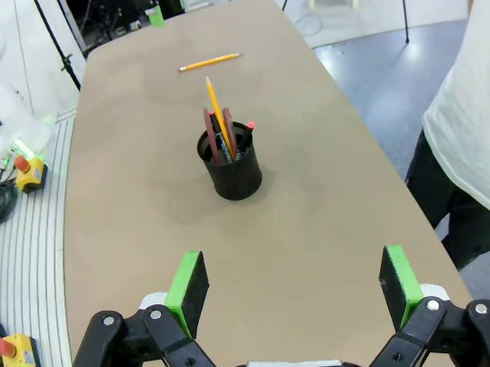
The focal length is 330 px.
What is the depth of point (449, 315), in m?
0.090
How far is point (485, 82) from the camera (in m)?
0.469
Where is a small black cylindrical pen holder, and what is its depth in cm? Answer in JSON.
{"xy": [236, 179], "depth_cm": 48.2}
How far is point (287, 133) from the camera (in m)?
0.601
